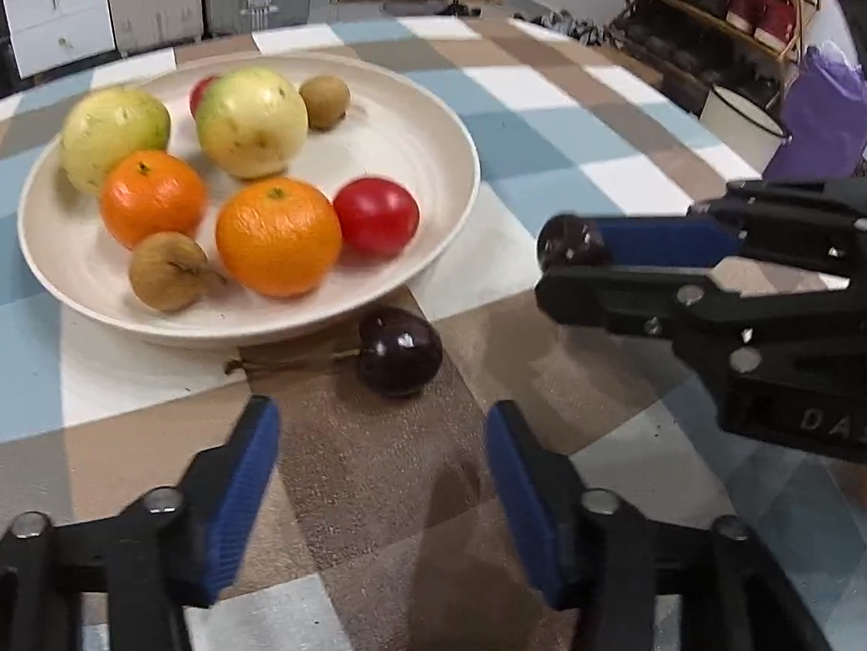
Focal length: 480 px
**Question:** Does the red fruit seen at (x=378, y=216) come in narrower than 0.6 in? Return a boolean.
**Answer:** False

**Question:** Does moving the orange seen at (x=279, y=233) to where the cream plate seen at (x=400, y=132) is mean moving it farther from the camera or closer to the camera?
**Answer:** Farther

**Question:** Image-space vertical direction needed to move the orange seen at (x=279, y=233) onto the small tan round fruit seen at (x=327, y=97): up or down?
**Answer:** Up

**Question:** If the red fruit seen at (x=378, y=216) were slid to the small tan round fruit seen at (x=327, y=97), which way would it move in the image, down or up?
**Answer:** Up

**Question:** Could you work out how the cream plate seen at (x=400, y=132) must move to reach the red fruit seen at (x=378, y=216), in terms of the camera's left/right, up/down and forward/back?
**Answer:** Left 0 in, down 2 in, back 3 in

**Question:** Is the orange seen at (x=279, y=233) supposed to come closer to the camera or go farther from the camera to get to the small tan round fruit seen at (x=327, y=97)?
**Answer:** Farther

**Question:** Based on the image, is the orange seen at (x=279, y=233) more than 3 in across? Return a boolean.
**Answer:** False

